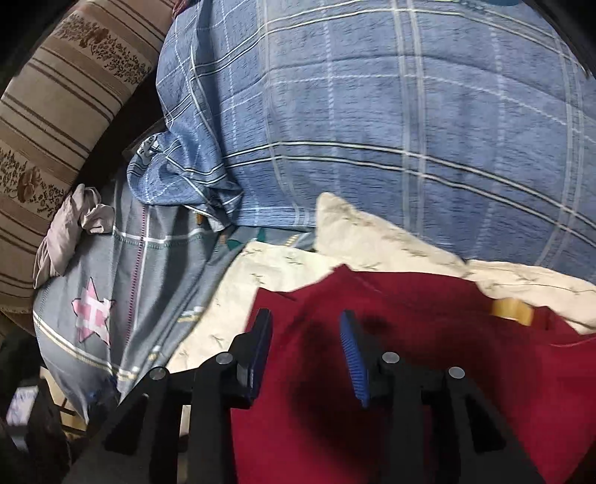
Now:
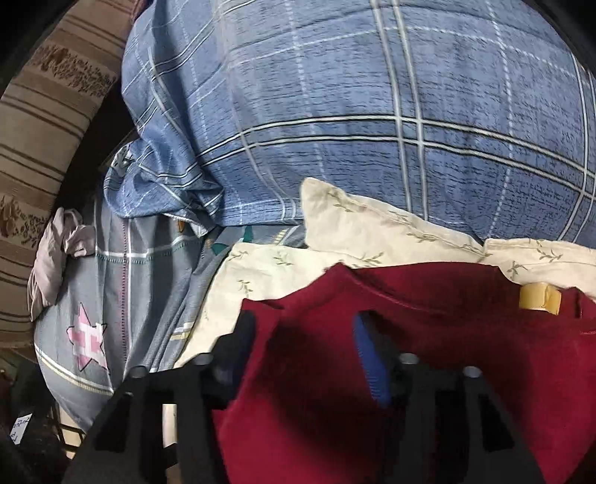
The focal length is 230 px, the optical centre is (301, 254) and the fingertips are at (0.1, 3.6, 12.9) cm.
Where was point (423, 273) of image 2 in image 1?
[416, 281]
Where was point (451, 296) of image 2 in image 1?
[438, 303]
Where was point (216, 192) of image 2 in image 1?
[236, 193]
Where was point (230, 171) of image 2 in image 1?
[253, 176]
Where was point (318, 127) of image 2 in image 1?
[339, 151]
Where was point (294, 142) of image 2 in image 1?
[316, 160]
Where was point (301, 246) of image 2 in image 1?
[310, 250]
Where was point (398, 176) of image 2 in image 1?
[399, 199]
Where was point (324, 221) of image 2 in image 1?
[334, 231]
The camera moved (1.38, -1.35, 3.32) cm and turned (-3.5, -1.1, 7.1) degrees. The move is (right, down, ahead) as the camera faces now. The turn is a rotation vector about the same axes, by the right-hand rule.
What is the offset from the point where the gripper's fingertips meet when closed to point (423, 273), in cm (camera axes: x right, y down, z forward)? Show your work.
In image 1: (416, 281)
Lens distortion: noticeable, but triangulation still works here
Without the rotation = (416, 281) rotated by (3.5, 1.1, -7.1) degrees = (423, 252)
Parallax in y = 252 - 273 = -21 px
Pixels from centre = 252 - 254 = -2 px
Depth = (focal length · move down - pixels from centre · move ahead) / parallax = (230 · (-1.35) - (-2) · 3.32) / (-21) = (-310.5 - (-6.64)) / (-21) = -303.86 / (-21) = 14.5 cm
Right of the camera ≈ 8.6 cm
Down from the camera ≈ 1.3 cm
Offset = (right, down, depth) - fingertips = (8.6, 1.3, 14.5) - (0.1, 3.6, 12.9) = (8.5, -2.3, 1.6) cm
Between the fingers? no
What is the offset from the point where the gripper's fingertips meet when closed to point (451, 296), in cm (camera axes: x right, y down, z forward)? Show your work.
In image 1: (438, 303)
Lens distortion: too large to triangulate
Depth by eye ≈ 12.0 cm
Right of the camera ≈ 9.4 cm
Down from the camera ≈ 2.7 cm
Offset = (right, down, depth) - fingertips = (9.4, 2.7, 12.0) - (0.1, 3.6, 12.9) = (9.3, -0.9, -0.9) cm
Between the fingers? no
